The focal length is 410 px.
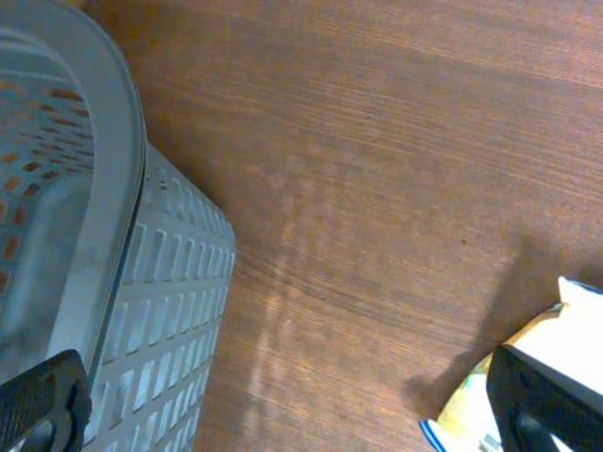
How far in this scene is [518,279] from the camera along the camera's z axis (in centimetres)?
37.2

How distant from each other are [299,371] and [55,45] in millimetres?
329

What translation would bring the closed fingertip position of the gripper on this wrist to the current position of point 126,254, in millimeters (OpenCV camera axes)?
(-64, -23, 59)

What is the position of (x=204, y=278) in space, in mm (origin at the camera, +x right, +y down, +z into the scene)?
(-75, 40, 312)

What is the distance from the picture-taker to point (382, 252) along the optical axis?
39.5 centimetres

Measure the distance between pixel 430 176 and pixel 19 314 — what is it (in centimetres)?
44.7

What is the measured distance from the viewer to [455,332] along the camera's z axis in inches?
14.76

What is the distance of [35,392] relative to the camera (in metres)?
0.08

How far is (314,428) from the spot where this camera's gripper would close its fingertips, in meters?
0.33

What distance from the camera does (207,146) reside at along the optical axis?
1.443 ft

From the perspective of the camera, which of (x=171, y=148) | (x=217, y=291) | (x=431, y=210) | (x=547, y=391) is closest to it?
(x=547, y=391)

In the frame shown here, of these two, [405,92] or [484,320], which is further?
[405,92]

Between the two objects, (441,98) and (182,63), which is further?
(182,63)

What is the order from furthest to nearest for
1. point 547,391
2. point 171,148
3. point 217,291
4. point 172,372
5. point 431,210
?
point 171,148 → point 431,210 → point 217,291 → point 172,372 → point 547,391

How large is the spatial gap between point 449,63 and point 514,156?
0.370 ft

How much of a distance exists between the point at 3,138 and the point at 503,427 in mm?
398

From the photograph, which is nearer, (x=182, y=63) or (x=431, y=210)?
(x=431, y=210)

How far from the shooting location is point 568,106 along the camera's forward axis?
38.6cm

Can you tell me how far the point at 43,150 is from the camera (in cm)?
35.6

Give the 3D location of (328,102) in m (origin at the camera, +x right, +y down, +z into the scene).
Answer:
(0.028, -0.128, 0.425)

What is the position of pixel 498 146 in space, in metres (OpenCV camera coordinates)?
(0.187, -0.076, 0.391)

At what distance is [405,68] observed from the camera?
1.366 feet

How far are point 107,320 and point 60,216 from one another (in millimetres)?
340

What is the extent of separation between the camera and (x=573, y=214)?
372mm

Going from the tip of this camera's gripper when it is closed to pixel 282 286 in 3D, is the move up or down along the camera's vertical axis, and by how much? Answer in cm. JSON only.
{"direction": "down", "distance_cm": 2.7}

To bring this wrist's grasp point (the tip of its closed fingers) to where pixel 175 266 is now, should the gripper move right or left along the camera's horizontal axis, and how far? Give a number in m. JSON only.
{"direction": "left", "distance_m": 0.072}

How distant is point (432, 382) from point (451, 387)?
17 millimetres
